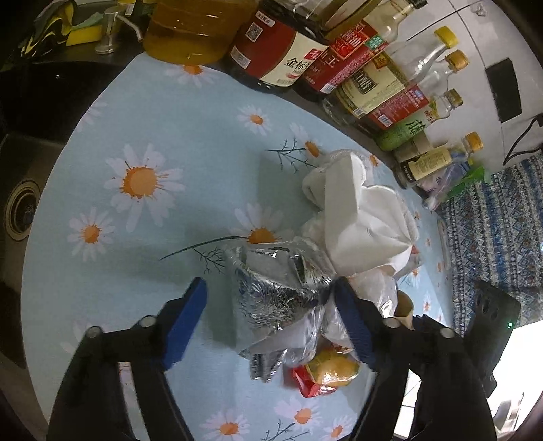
Operator: Please determine how far apart the crumpled silver foil bag at [275, 291] and the red-yellow wrapper at [325, 373] are. No need to be exact.
Robot: around 4 in
Operator: How much distance separates the camera from the crumpled silver foil bag at [275, 291]? No need to be exact.
Robot: around 4 in
Operator: What depth would a depth sensor at the camera report for the daisy tablecloth at [152, 142]? No need to be exact.
Robot: around 5 in
Operator: Could you work out the distance between the point at [334, 226] and the daisy tablecloth at [152, 142]? No need to be exact.
Robot: around 6 in
Operator: The red-yellow wrapper at [325, 373] — depth? No need to be exact.
Robot: around 6 in
Operator: depth of the point at [222, 68]
No need to be exact.
Robot: around 8 in
Operator: Measure the point at [185, 148] to the point at [337, 355], straight line. No need to be exact.
Robot: around 9 in
